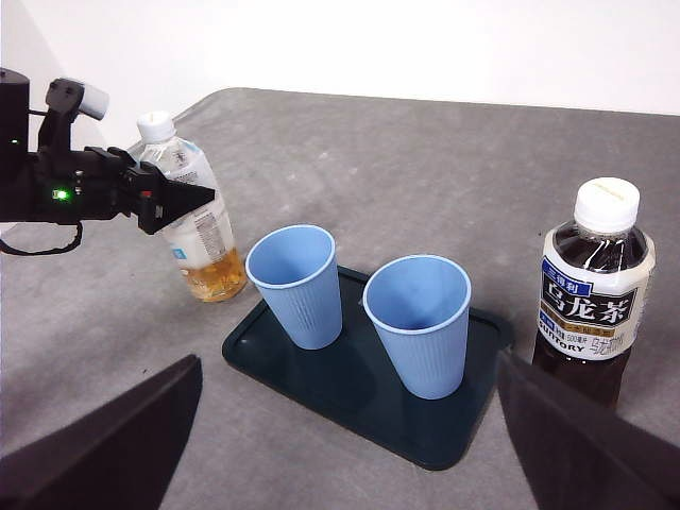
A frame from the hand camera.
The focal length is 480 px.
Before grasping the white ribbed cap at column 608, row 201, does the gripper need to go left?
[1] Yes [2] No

2

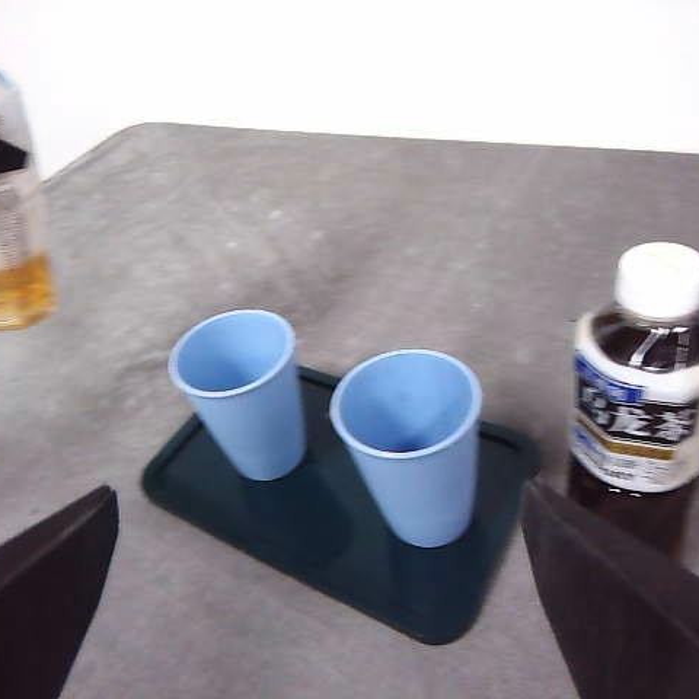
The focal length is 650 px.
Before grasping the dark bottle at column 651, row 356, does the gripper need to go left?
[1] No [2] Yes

1

